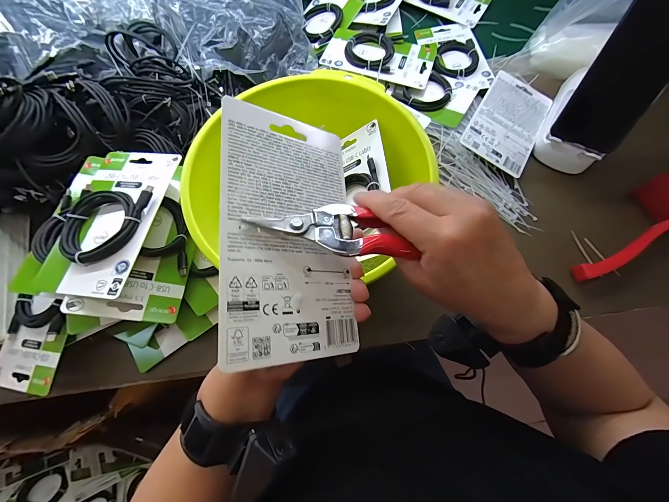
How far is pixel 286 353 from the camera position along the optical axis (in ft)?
0.586

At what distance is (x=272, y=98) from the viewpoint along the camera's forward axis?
37.0 centimetres

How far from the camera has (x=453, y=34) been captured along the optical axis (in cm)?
52.4

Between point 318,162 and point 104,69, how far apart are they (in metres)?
0.418

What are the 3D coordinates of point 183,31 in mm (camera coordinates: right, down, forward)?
(-228, -331, 433)

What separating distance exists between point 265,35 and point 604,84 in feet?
2.174

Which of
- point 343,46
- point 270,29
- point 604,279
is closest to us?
point 604,279

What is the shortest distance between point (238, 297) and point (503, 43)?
0.643m

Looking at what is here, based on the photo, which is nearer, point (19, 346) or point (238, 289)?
point (238, 289)

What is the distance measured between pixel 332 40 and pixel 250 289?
0.500m

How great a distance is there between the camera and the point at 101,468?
0.553 meters

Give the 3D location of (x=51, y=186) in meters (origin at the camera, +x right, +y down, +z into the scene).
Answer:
(-0.370, -0.084, 0.376)

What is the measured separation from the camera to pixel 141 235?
0.304 meters

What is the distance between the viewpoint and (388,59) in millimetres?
472

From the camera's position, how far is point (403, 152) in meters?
0.356

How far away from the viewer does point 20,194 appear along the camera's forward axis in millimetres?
359

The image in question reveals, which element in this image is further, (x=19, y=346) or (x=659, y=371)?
(x=659, y=371)

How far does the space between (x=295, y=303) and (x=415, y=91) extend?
436 millimetres

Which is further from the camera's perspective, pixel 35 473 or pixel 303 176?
pixel 35 473

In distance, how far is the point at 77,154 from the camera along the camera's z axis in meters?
0.371

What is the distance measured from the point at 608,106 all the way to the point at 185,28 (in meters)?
0.809

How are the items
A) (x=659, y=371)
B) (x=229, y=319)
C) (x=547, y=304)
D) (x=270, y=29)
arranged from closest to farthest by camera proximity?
(x=229, y=319), (x=547, y=304), (x=270, y=29), (x=659, y=371)

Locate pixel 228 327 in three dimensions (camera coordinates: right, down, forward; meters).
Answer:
(-0.060, 0.043, 0.163)
